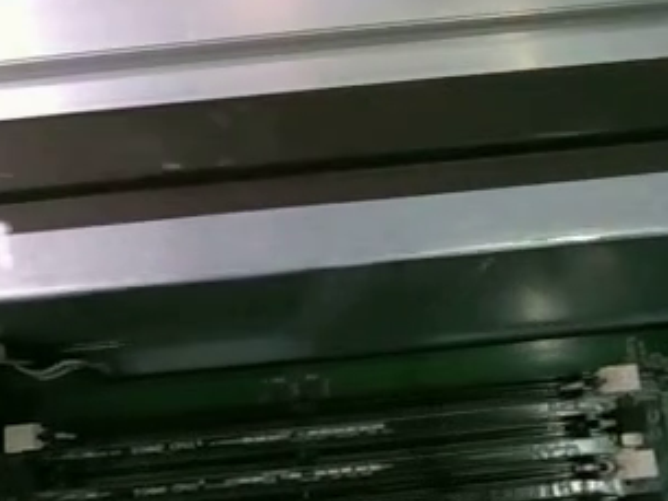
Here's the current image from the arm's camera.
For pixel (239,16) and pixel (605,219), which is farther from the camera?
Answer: That would be pixel (239,16).
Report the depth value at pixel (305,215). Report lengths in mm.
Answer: 86 mm or so.
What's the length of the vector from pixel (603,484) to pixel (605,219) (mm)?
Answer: Around 156 mm.
